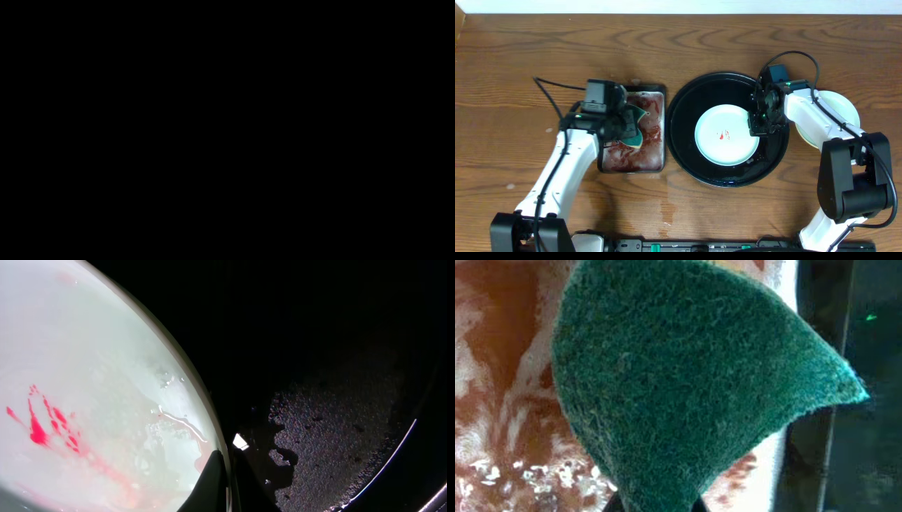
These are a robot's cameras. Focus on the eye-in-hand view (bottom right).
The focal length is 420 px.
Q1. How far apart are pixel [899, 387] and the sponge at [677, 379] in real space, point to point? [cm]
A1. 18.5

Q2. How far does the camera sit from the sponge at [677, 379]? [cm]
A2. 8.4

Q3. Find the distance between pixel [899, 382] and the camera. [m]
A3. 0.227

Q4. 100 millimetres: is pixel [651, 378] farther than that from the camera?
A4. no

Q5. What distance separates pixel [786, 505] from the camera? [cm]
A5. 19.4

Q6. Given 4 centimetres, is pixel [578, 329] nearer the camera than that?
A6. no

